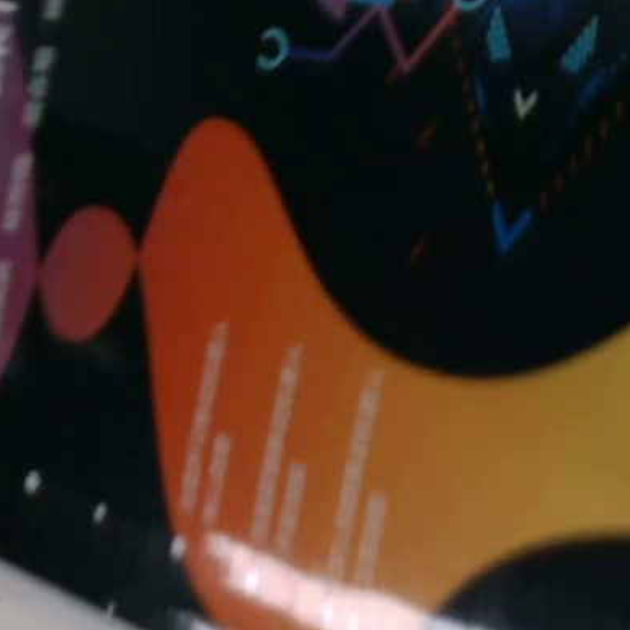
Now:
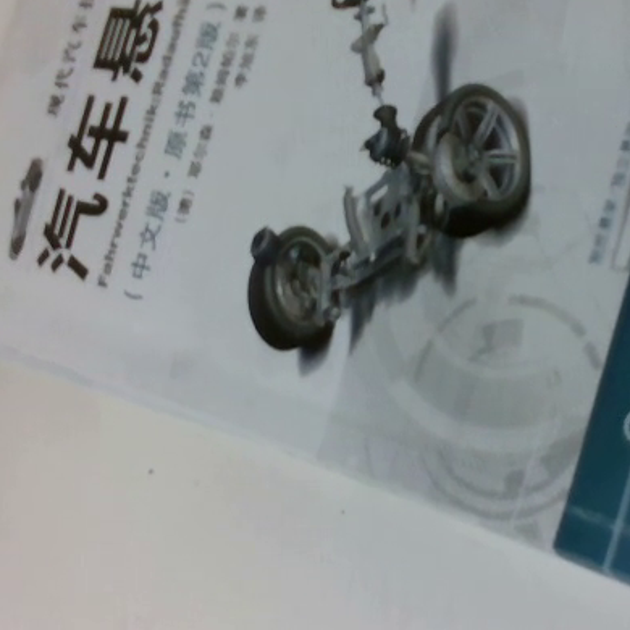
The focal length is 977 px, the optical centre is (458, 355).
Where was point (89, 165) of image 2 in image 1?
out of view
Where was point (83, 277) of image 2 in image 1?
out of view
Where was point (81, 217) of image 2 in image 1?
out of view
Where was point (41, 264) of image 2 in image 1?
out of view
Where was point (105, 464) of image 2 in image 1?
out of view
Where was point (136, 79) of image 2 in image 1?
out of view
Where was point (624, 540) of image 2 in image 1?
out of view
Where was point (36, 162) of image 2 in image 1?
out of view
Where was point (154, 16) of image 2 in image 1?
out of view
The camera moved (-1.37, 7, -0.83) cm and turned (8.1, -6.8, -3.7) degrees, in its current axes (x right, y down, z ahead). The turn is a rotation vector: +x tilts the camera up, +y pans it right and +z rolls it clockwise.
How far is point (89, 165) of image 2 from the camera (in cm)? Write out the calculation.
Match in image 1: out of view, so can't triangulate
Estimated depth ≈ 26.0 cm
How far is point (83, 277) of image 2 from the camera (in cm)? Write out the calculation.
Match in image 1: out of view, so can't triangulate
Estimated depth ≈ 25.5 cm
